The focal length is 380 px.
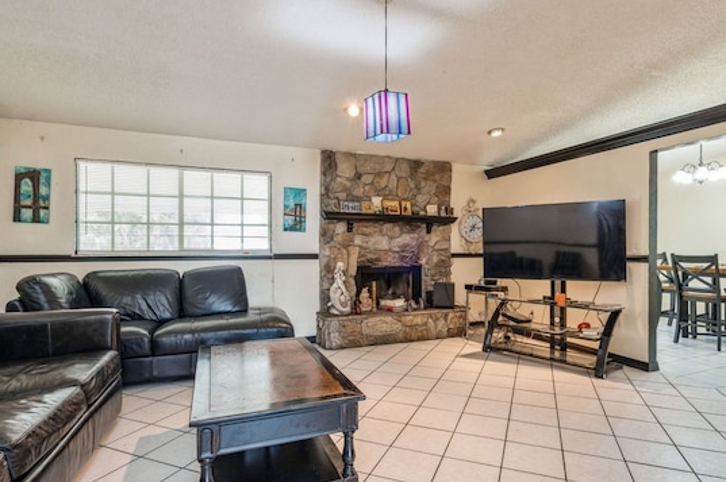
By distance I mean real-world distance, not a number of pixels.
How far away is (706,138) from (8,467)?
14.9 ft

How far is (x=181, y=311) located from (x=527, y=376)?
3259 mm

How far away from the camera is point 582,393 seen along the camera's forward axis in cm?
278

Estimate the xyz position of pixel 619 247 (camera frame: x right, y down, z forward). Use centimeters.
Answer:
(235, 6, 329)

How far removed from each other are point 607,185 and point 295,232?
3.40m

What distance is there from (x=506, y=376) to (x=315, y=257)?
2453 millimetres

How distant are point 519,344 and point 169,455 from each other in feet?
11.2

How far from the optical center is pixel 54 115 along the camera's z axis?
357 centimetres

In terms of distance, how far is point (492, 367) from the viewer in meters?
3.41

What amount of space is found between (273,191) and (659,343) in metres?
4.87

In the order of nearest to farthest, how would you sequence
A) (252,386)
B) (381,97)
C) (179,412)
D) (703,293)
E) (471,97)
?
(252,386) < (381,97) < (179,412) < (471,97) < (703,293)

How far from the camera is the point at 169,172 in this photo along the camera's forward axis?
163 inches

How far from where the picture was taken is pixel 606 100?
10.1 ft

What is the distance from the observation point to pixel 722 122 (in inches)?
108

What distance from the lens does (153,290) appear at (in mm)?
3649

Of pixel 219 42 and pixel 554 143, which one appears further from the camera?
pixel 554 143

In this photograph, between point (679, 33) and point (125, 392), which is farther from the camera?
point (125, 392)

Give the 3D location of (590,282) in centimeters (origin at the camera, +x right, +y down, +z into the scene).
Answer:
(246, 45, 391)

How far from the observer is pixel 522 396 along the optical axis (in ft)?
9.00

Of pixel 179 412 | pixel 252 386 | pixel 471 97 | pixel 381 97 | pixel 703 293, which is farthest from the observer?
pixel 703 293

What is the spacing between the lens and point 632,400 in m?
2.63

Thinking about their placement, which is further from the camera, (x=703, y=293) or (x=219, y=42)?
(x=703, y=293)

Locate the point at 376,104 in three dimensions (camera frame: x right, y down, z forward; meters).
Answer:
(0.08, -0.78, 2.15)
